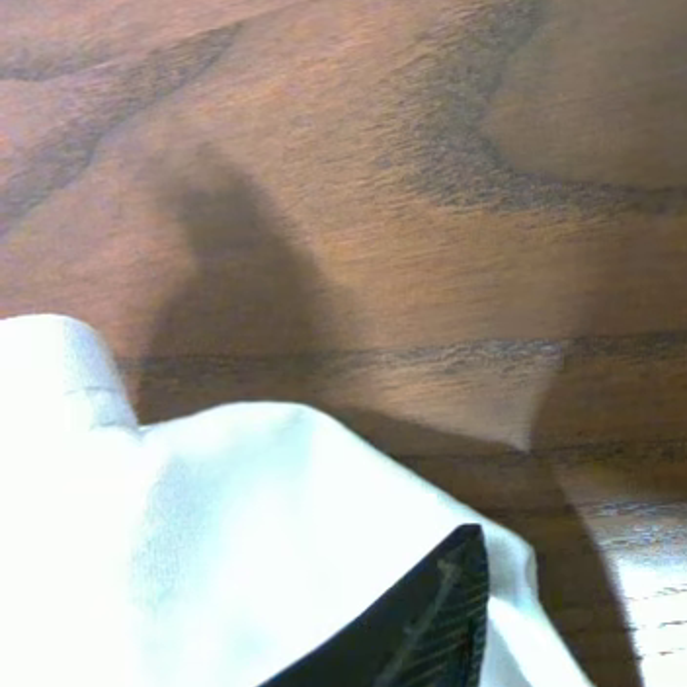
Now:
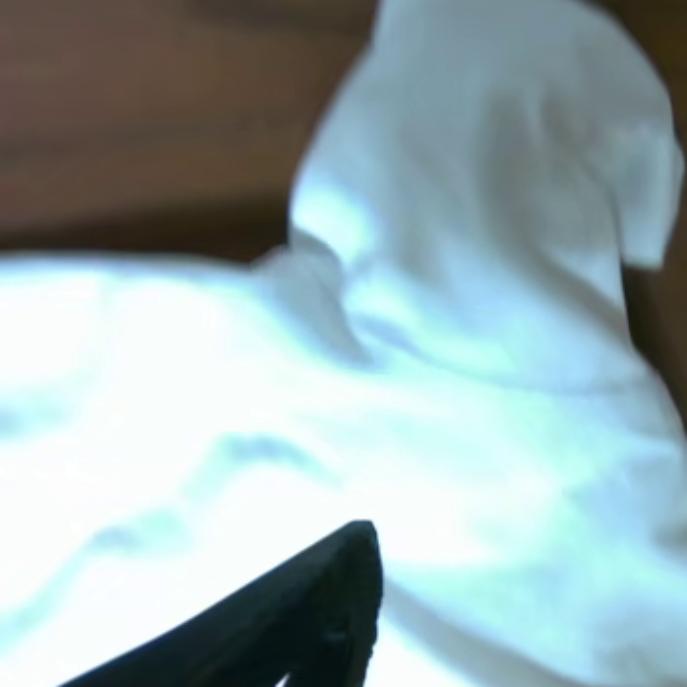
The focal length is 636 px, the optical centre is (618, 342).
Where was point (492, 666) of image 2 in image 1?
out of view
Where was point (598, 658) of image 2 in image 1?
out of view
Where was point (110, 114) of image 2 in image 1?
[306, 324]
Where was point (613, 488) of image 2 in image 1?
out of view
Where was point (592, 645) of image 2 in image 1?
out of view
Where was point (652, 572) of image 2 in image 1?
out of view
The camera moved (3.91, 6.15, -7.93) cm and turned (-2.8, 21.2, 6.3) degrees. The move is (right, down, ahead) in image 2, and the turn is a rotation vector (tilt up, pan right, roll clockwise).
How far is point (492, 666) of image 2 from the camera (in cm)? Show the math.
Same point in image 1: out of view, so can't triangulate
Depth ≈ 20.9 cm
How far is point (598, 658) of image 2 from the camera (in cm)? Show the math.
Same point in image 1: out of view, so can't triangulate
Depth ≈ 21.5 cm
